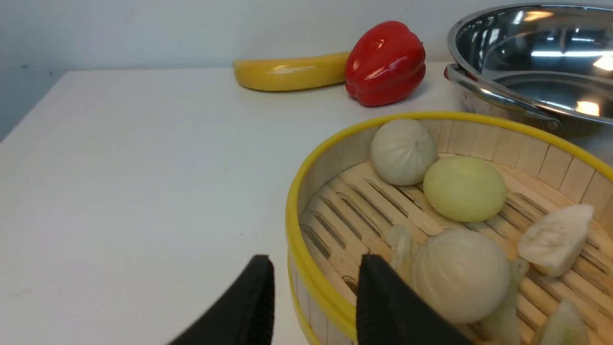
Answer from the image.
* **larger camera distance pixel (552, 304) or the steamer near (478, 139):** The steamer near (478, 139)
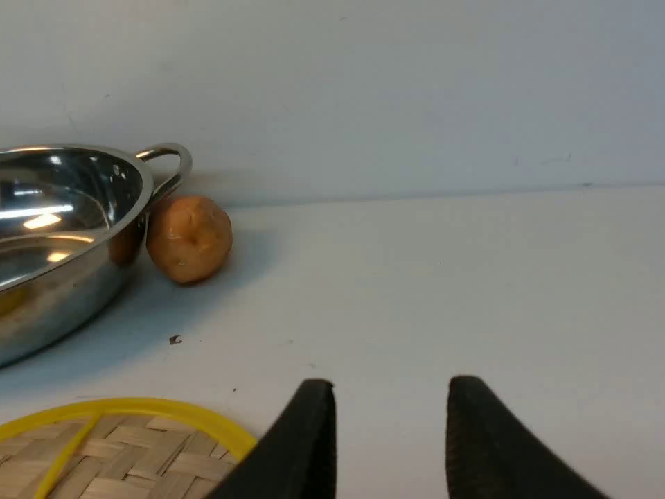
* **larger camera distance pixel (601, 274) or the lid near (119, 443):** Pixel (601, 274)
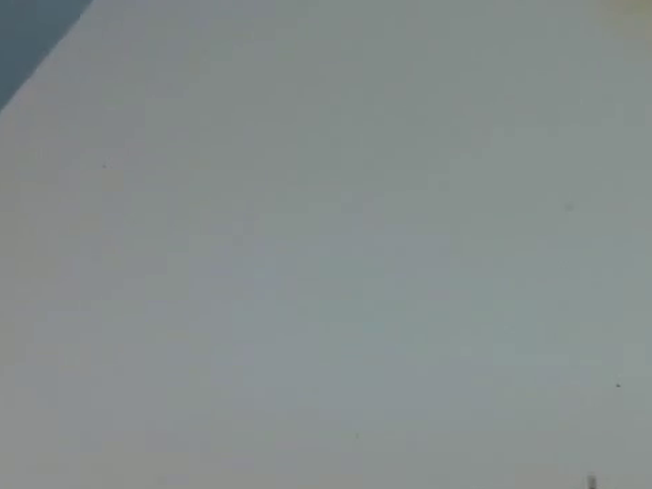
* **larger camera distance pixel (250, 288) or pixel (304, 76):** Pixel (304, 76)
